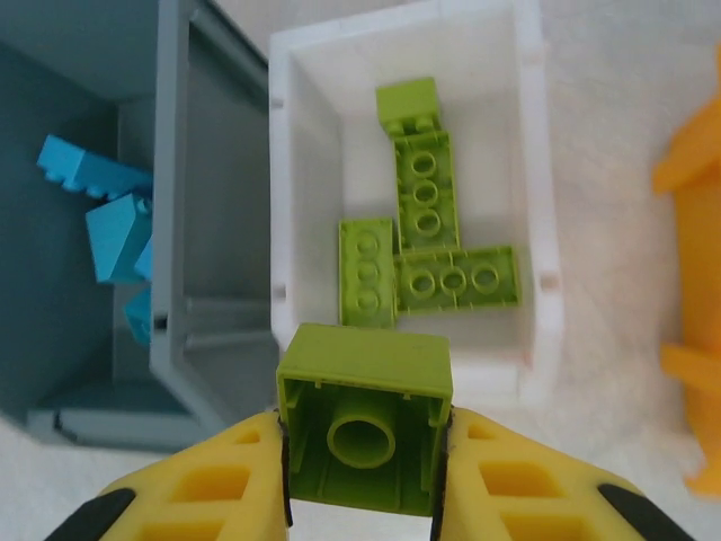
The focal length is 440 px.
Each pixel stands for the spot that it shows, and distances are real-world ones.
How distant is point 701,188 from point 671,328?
7.3 cm

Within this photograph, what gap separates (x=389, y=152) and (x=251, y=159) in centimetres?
8.1

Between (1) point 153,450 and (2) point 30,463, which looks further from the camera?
(2) point 30,463

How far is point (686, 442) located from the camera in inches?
8.48

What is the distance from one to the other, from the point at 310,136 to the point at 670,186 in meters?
0.177

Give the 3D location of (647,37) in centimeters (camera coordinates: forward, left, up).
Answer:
(23.4, -15.6, 12.5)

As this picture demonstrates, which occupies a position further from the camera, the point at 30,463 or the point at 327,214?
the point at 30,463

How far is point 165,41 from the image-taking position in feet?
0.585

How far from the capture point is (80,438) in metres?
0.253

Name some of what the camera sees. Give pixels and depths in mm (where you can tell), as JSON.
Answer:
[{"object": "lime green lego", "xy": [364, 423]}, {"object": "white container", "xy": [539, 225], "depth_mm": 169}]

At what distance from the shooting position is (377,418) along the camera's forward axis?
0.089m

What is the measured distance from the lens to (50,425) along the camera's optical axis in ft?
0.806

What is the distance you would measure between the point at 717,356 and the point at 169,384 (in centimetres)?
21.3

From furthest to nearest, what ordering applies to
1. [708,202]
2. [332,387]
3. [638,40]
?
[638,40] → [708,202] → [332,387]

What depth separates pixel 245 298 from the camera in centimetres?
21.9

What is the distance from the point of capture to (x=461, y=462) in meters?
0.068

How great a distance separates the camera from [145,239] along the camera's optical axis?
0.292 metres

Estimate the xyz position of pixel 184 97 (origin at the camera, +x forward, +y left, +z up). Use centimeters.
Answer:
(18.0, 7.0, 7.1)
